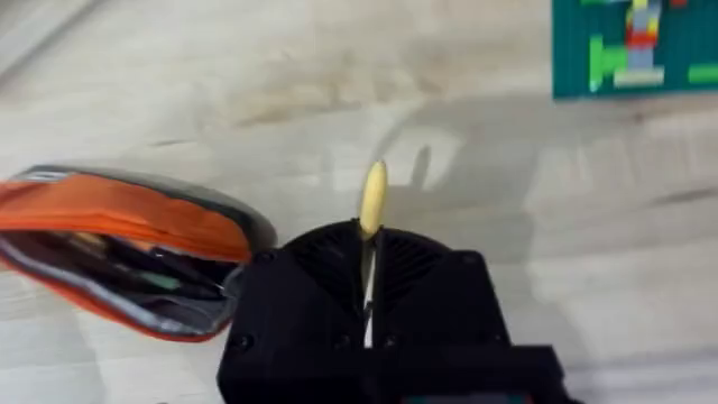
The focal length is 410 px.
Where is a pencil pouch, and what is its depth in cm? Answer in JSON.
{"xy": [103, 225], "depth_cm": 27.5}
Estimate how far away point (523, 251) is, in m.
0.317
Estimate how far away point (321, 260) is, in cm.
16.8
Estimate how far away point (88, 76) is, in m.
0.354
